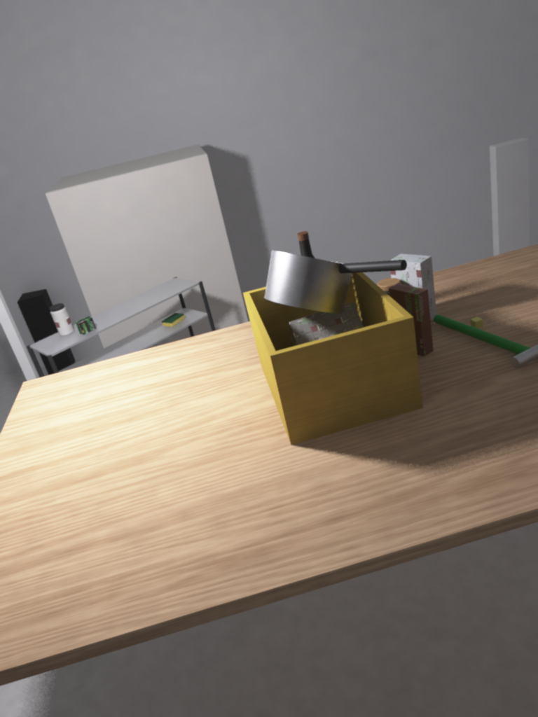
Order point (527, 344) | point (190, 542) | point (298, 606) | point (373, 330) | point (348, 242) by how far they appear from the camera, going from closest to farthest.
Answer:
1. point (190, 542)
2. point (373, 330)
3. point (527, 344)
4. point (298, 606)
5. point (348, 242)

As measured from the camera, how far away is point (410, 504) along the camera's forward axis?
1.020 metres

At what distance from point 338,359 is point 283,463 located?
0.242 meters

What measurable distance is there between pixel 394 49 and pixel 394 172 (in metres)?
0.706

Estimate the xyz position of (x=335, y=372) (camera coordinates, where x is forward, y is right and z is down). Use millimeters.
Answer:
(1194, 136, 30)

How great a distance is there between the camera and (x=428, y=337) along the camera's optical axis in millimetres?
1454

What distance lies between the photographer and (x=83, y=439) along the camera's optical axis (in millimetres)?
1456

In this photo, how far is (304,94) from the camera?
3549mm

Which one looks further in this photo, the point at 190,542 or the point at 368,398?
the point at 368,398

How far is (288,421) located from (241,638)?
110.2cm

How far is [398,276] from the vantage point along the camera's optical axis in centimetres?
161.2

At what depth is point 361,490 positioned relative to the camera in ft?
3.537

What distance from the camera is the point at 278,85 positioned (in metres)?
3.528

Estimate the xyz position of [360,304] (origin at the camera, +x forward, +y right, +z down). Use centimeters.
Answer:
(151.2, 23.8, -14.1)

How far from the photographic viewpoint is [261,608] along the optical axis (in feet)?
6.710

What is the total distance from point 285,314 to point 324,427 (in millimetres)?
404

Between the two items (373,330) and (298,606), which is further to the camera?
(298,606)

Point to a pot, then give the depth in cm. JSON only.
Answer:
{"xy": [316, 280], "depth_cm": 130.7}
